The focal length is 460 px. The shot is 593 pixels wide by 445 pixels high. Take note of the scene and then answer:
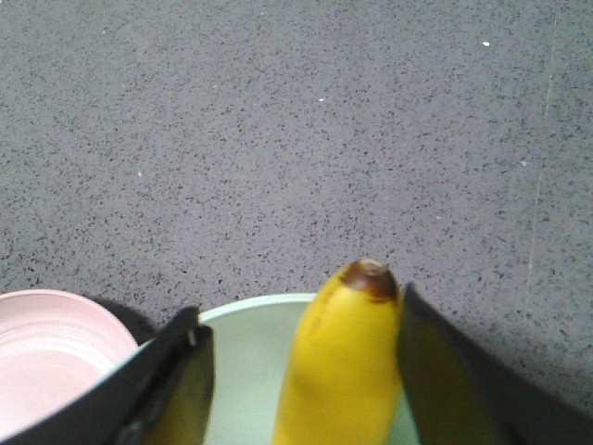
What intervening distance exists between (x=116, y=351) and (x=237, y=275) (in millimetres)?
81

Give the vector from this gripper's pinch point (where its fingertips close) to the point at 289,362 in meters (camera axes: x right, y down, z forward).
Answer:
(-0.004, 0.018, 0.033)

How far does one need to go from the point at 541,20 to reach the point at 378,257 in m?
0.238

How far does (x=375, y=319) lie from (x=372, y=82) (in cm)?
26.5

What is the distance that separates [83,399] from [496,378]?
68 mm

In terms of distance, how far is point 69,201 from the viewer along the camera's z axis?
1.145ft

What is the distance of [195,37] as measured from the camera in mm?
430

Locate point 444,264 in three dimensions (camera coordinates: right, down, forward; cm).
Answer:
(8.8, 3.1, 26.8)

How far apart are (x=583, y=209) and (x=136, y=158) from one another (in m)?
0.310

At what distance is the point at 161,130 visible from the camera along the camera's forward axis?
0.372 m

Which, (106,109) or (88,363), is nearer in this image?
(88,363)

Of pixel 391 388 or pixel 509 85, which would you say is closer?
pixel 391 388

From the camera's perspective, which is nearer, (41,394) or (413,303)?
(413,303)

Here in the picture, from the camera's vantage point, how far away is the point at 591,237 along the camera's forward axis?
0.852ft

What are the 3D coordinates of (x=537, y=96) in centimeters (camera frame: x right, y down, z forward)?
(16.9, -8.0, 31.9)

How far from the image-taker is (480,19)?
0.371 metres

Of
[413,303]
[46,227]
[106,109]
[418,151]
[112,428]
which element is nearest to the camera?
[112,428]

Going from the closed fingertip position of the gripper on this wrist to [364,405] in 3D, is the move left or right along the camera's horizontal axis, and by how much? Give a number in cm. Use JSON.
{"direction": "right", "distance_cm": 1.8}

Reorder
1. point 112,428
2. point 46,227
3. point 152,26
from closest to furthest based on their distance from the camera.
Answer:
point 112,428, point 46,227, point 152,26

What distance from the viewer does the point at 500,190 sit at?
0.286 metres

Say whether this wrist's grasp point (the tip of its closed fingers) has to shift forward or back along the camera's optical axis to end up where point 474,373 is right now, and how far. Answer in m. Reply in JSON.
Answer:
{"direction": "back", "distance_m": 0.038}

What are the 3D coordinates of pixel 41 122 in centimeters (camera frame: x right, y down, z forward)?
(-22.2, -7.8, 40.6)

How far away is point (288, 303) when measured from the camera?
16.9 cm

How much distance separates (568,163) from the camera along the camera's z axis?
28.7cm

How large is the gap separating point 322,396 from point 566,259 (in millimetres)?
188

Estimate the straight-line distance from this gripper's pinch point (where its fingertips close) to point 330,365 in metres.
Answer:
0.023

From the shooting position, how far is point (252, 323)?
0.177 meters
